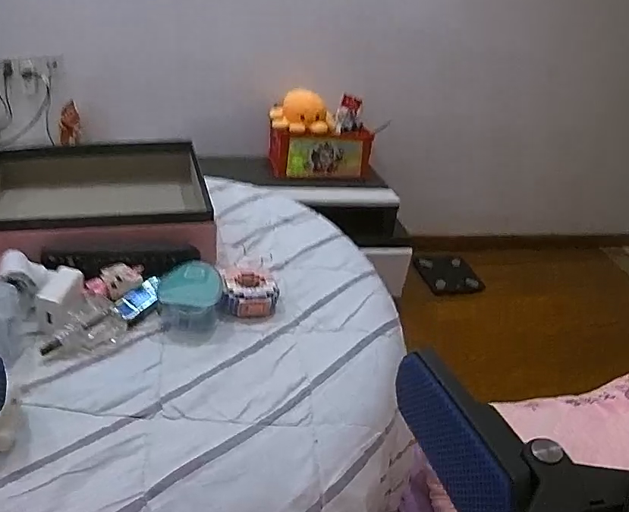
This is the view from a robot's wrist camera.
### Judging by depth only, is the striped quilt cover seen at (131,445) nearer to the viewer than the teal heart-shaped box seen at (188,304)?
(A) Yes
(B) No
A

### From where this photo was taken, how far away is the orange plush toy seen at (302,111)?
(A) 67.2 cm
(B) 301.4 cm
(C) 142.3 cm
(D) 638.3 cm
C

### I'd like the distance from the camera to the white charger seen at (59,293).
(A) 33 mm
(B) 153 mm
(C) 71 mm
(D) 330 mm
D

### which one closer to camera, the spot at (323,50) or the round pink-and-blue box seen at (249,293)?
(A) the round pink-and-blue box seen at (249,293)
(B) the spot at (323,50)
A

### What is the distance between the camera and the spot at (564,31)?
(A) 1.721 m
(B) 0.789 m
A

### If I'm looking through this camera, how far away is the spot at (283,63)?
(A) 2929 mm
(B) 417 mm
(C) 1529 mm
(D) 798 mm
C

